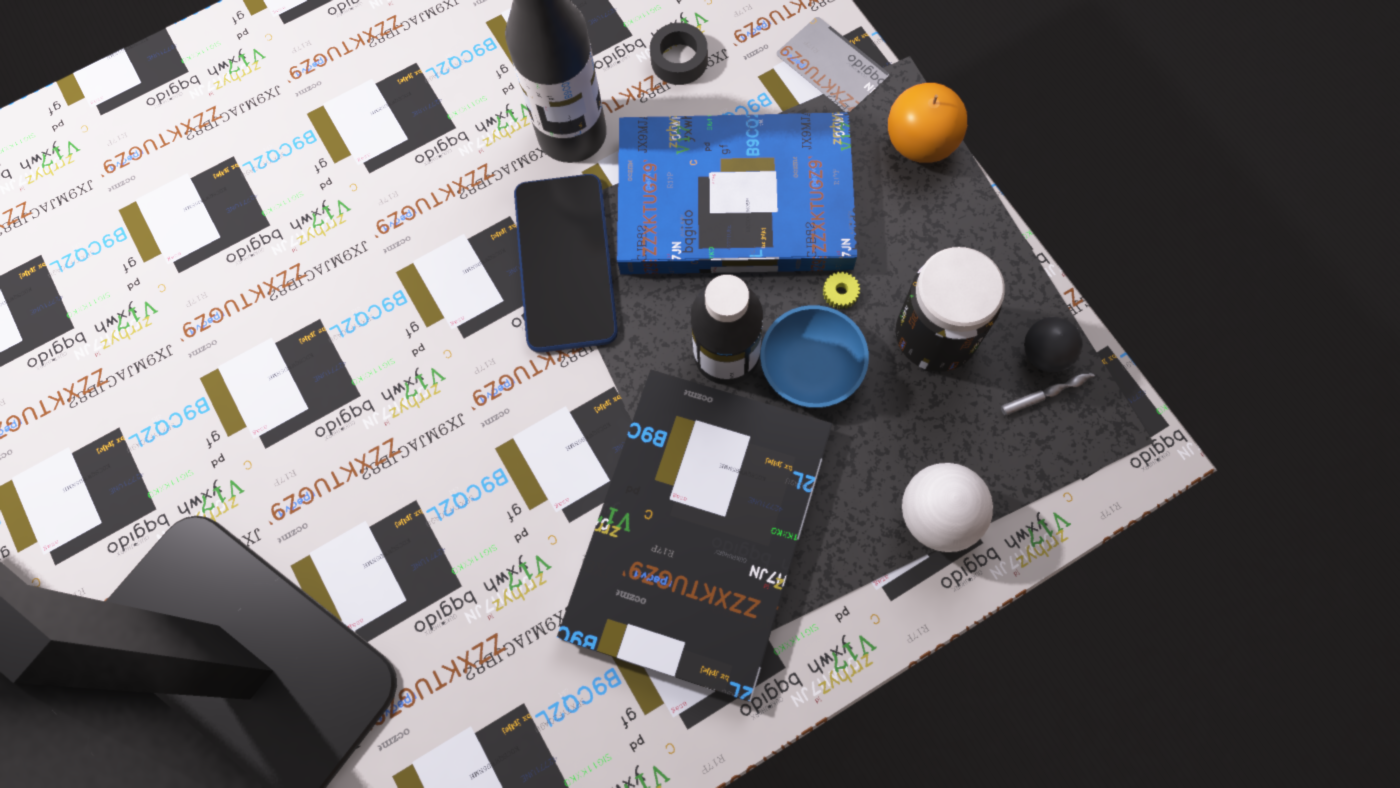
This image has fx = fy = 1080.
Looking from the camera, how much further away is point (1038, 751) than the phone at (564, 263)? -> approximately 66.7 centimetres
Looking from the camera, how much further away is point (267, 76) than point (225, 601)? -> approximately 14.7 centimetres
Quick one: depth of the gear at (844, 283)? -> approximately 86.2 centimetres
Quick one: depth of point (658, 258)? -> approximately 85.3 centimetres
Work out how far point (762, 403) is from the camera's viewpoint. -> approximately 82.4 centimetres
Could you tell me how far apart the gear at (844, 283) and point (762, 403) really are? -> approximately 12.3 centimetres
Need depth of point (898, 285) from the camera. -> approximately 86.9 centimetres
